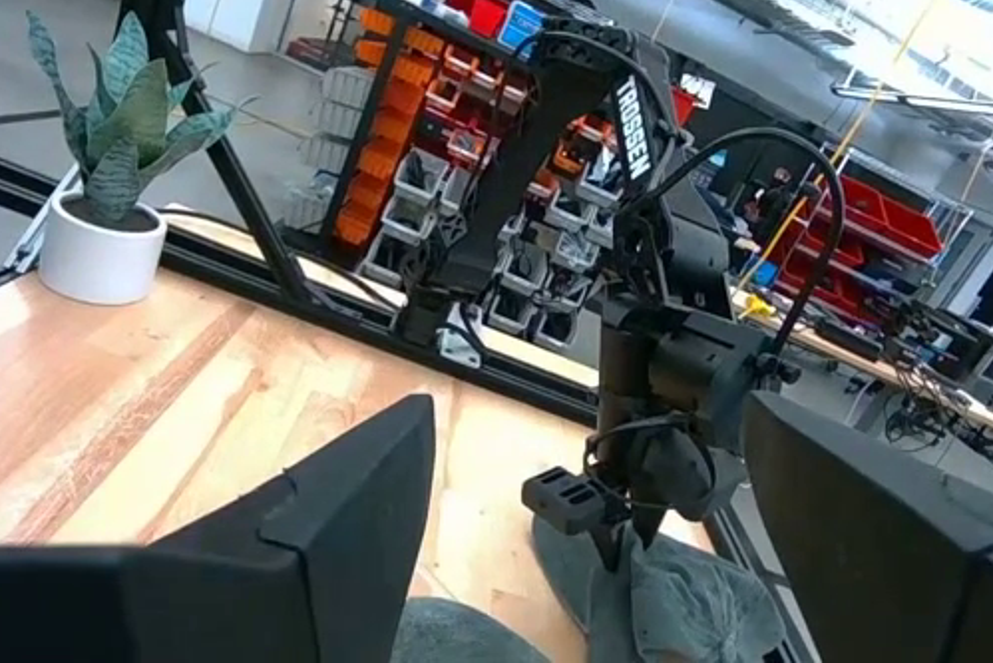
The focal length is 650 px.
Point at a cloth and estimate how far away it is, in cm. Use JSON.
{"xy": [681, 606], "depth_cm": 46.4}
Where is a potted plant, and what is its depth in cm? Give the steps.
Position in the image: (106, 231)
Edge pixels: (129, 14), (142, 296)
Span in pixels = sqrt((142 - 129)^2 + (296 - 14)^2) = 282 px
Physical span: about 26.8 cm
Distance = focal length * physical span / span in pixels = 650 * 26.8 / 282 = 61.8 cm
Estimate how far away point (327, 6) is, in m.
4.666
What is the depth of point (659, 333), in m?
0.428
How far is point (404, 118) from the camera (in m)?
2.458
